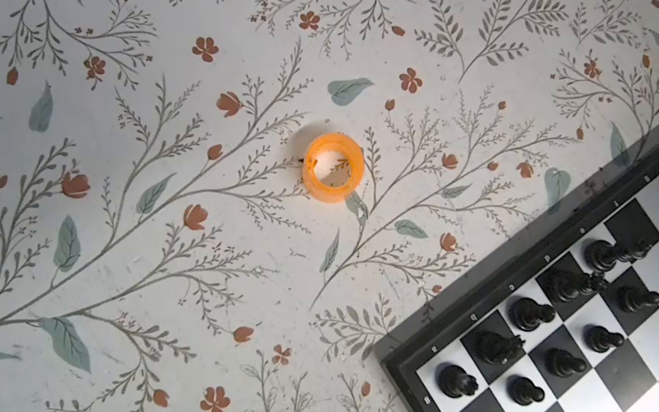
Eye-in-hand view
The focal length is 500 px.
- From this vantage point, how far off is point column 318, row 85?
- approx. 34.9cm
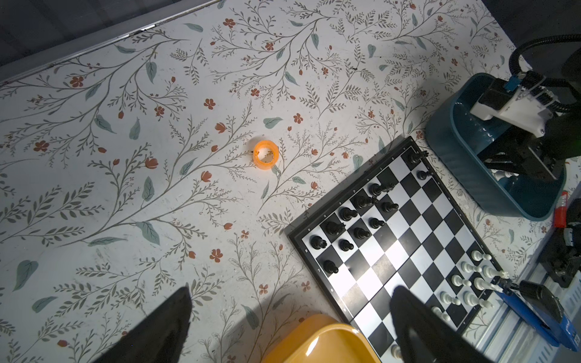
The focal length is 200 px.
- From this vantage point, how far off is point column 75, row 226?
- approx. 25.3cm
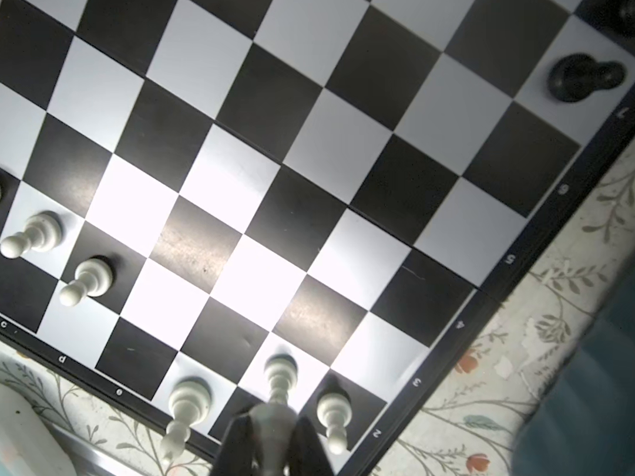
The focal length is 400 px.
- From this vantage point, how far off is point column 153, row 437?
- approx. 21.7cm
